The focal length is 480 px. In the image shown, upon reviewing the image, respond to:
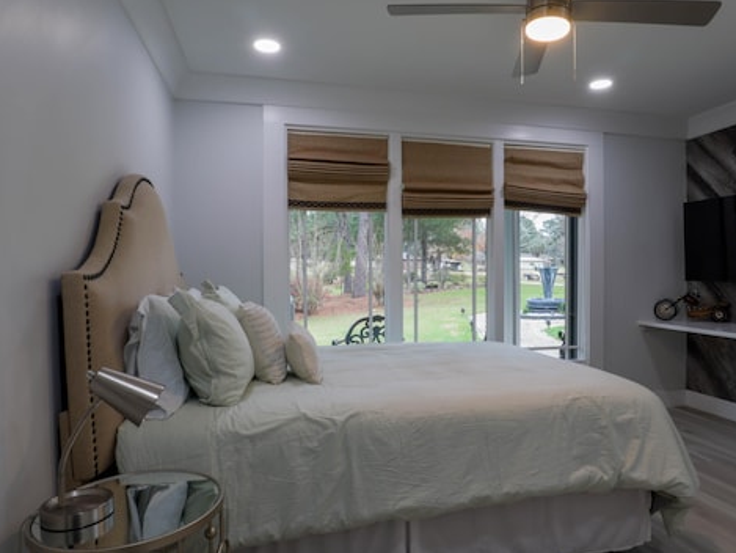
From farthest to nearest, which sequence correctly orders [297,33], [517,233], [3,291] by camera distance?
[517,233]
[297,33]
[3,291]

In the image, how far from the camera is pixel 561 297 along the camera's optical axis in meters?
4.07

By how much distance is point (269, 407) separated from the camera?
1676 mm

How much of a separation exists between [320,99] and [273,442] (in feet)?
8.51

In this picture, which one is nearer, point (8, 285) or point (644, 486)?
point (8, 285)

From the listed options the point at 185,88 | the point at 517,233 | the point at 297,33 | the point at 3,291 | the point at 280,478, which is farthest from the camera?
the point at 517,233

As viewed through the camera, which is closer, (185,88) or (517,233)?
(185,88)

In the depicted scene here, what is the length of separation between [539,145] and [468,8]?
2.15 m

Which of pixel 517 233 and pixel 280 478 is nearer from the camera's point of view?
pixel 280 478

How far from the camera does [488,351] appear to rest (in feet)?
8.86

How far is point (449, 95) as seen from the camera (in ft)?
11.8

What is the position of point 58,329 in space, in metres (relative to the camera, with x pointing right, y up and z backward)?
(-0.95, -0.16, -1.54)

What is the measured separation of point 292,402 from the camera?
1.71 meters

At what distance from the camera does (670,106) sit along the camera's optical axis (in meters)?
3.73

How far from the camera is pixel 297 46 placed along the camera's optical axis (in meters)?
2.86

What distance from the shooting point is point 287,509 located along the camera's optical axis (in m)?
1.57

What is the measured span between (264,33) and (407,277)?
1.90 metres

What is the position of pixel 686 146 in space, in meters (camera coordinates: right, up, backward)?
(2.88, 1.17, -4.12)

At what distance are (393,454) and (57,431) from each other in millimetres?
1050

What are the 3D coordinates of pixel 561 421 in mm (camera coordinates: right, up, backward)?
(738, -552, -1764)

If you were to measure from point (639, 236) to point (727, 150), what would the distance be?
949 mm

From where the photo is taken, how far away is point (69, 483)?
4.87 feet

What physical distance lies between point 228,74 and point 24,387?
258cm
